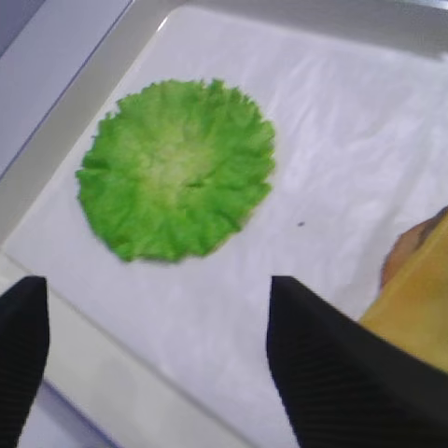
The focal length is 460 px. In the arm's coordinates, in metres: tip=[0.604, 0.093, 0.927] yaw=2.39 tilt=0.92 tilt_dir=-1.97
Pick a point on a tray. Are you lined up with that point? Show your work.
Tray: pixel (142, 408)
Spot straight below the gripper: (251, 356)
Offset right in the image ≈ -0.051 m
Offset up in the image ≈ -0.019 m
Image right, in the arm's axes = (cos(yaw), sin(yaw)) = (cos(2.39), sin(2.39)) = (-0.731, 0.683)
Image up, in the arm's axes = (-sin(yaw), cos(yaw)) = (-0.683, -0.731)
Move = offset right * image right + offset up * image up = -0.051 * (-0.731, 0.683) + (-0.019) * (-0.683, -0.731) = (0.050, -0.021) m
New position = tip + move = (0.604, 0.093) + (0.050, -0.021) = (0.654, 0.072) m
Length of the move = sqrt(0.050^2 + (-0.021)^2) = 0.054 m
Lined up (within 0.02 m)? 0.054 >= 0.02, so no
